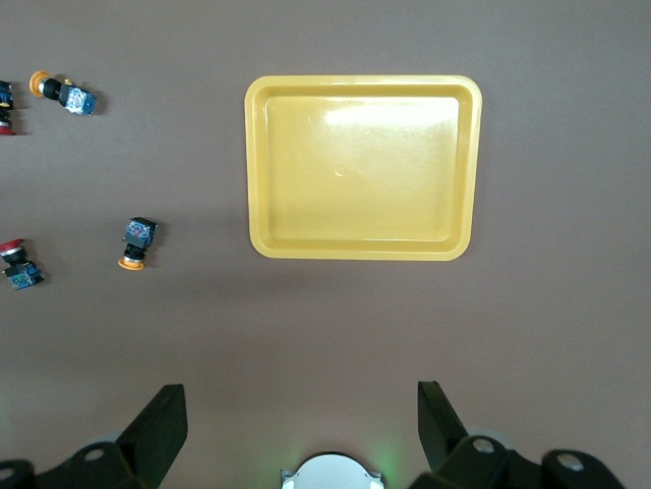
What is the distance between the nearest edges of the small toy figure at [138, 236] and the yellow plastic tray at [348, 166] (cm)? 15.3
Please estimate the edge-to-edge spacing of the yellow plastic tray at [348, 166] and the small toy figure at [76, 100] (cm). 23.4
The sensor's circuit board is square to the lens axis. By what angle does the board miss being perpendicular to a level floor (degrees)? 76
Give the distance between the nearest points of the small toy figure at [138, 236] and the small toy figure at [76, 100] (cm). 16.4
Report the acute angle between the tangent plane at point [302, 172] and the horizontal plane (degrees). 0
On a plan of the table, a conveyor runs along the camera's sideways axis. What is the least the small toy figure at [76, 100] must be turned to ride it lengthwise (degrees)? 24
